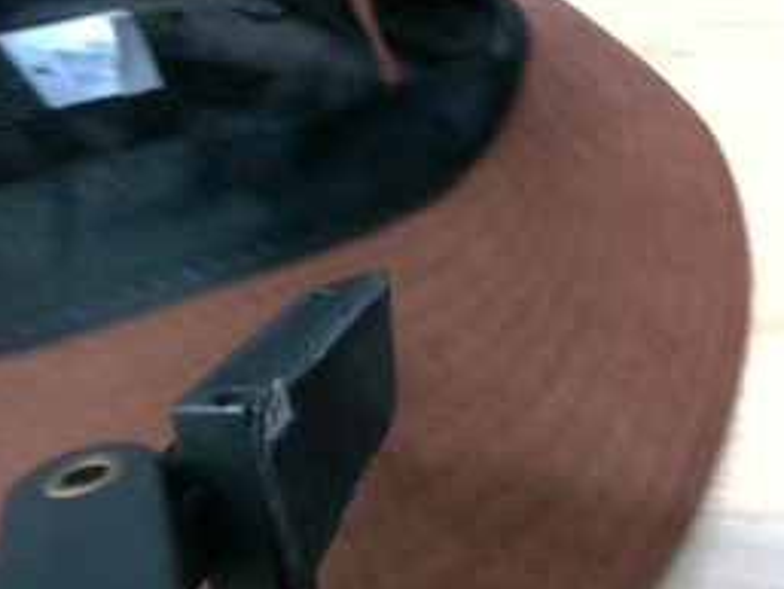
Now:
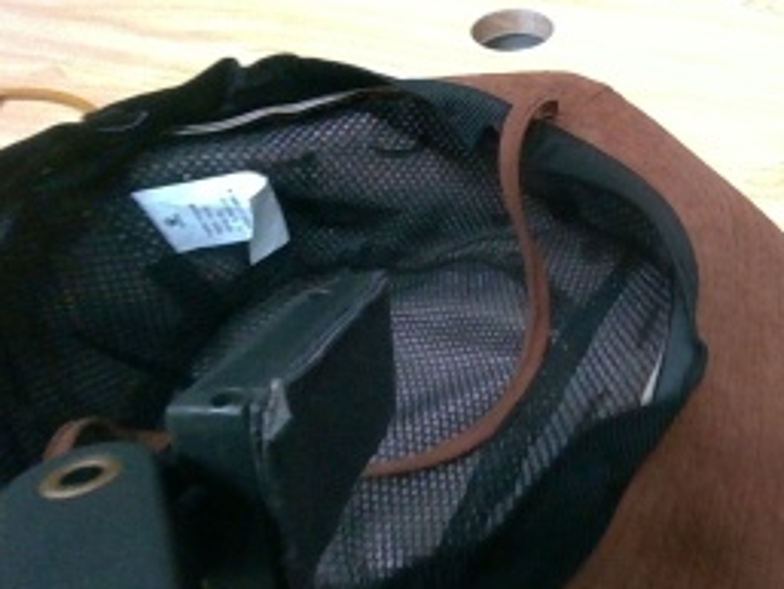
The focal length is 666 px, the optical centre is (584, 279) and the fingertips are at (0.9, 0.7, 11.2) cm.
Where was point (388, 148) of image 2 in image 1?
[257, 13]
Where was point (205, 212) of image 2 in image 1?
[74, 58]
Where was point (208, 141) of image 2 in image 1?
out of view
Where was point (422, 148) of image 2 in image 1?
[291, 14]
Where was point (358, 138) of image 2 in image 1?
[225, 2]
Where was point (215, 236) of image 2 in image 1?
[88, 88]
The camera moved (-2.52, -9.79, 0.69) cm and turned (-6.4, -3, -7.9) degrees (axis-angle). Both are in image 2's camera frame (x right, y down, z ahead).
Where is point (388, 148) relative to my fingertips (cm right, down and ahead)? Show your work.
In image 1: (257, 13)
Lens distortion: small
Without the rotation = (257, 13) rotated by (6.4, 3, 7.9) degrees = (328, -113)
Shift in y = -113 − 148 = -261 px
Pixels from centre = -113 − 279 = -392 px
Depth = (focal length × move down − pixels from centre × move ahead) ÷ shift = (666 × (-9.79) − (-392) × 0.69) ÷ (-261) = (-6520.14 − (-270.48)) ÷ (-261) = -6249.66 ÷ (-261) = 23.9 cm
Right of the camera = (x − centre x) × depth ÷ focal length = (388 − 584) × 23.9 ÷ 666 = -7.0 cm
Down from the camera = (y − centre y) × depth ÷ focal length = (148 − 279) × 23.9 ÷ 666 = -4.7 cm
Offset = (right, down, depth) − fingertips = (-7.0, -4.7, 23.9) − (0.9, 0.7, 11.2) = (-7.9, -5.4, 12.7) cm
Between the fingers? no
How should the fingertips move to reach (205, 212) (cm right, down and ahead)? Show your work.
In image 1: (74, 58)
Lens distortion: small
Without the rotation = (74, 58) rotated by (6.4, 3, 7.9) degrees = (144, -86)
Shift in y = -86 − 212 = -298 px
Pixels from centre = -86 − 279 = -365 px
Depth = (focal length × move down − pixels from centre × move ahead) ÷ shift = (666 × (-9.79) − (-365) × 0.69) ÷ (-298) = (-6520.14 − (-251.85)) ÷ (-298) = -6268.29 ÷ (-298) = 21.0 cm
Right of the camera ≈ -12.1 cm
Down from the camera ≈ -2.2 cm
Offset = (right, down, depth) − fingertips = (-12.1, -2.2, 21.0) − (0.9, 0.7, 11.2) = (-13.0, -2.9, 9.8) cm
Between the fingers? no
